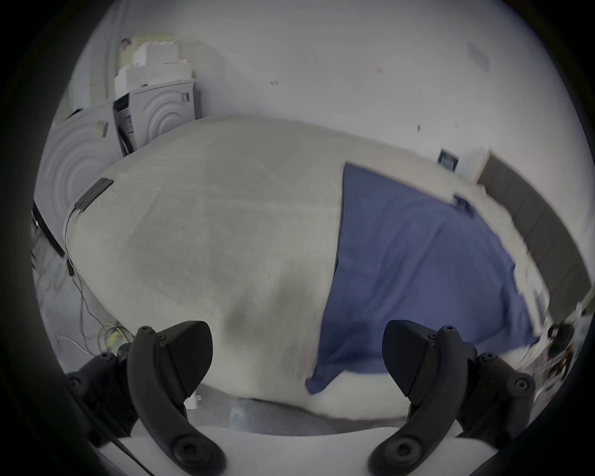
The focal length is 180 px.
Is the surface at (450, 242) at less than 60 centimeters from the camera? yes
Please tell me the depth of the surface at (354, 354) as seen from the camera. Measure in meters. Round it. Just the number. 0.16
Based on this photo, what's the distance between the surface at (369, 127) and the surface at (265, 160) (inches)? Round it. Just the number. 35
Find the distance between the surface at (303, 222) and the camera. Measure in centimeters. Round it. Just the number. 28
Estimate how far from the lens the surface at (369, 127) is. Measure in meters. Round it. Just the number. 0.92
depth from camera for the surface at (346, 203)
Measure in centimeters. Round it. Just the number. 33
